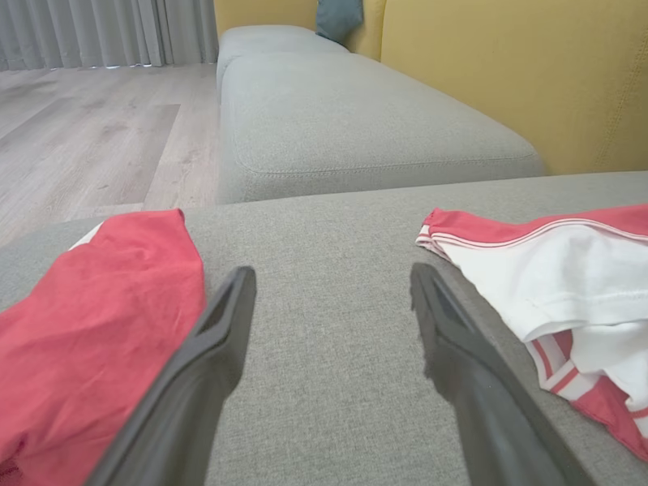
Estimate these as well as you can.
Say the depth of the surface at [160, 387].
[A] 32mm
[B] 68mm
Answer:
B
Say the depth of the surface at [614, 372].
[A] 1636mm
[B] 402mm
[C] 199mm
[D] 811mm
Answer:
C
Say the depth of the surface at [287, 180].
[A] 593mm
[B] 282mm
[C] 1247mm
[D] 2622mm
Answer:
A
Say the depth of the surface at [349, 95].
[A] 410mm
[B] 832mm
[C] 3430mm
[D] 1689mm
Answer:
B
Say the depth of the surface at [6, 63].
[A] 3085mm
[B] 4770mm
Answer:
A
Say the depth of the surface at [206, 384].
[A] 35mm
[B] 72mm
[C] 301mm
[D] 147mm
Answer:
B
